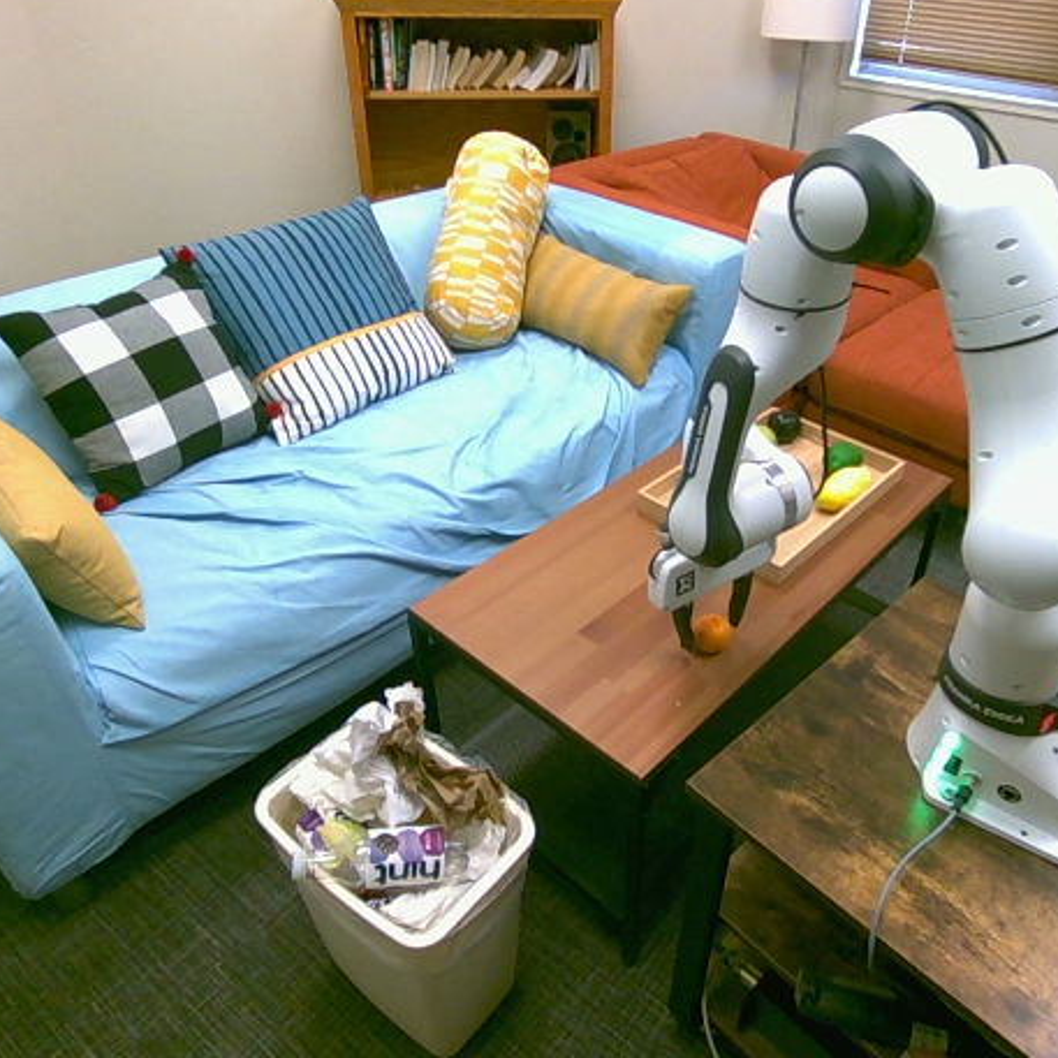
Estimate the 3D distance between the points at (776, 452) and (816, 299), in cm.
22.6
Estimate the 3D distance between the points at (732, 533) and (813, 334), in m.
0.23
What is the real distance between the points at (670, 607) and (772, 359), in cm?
38.9
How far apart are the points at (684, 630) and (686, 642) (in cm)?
2.3
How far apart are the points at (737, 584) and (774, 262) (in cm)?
50.7
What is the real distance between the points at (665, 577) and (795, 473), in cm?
21.3
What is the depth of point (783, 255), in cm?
87.3
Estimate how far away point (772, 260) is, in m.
0.88
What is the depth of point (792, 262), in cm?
87.1
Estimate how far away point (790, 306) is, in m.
0.89
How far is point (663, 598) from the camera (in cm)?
116.0
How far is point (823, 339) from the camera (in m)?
0.91
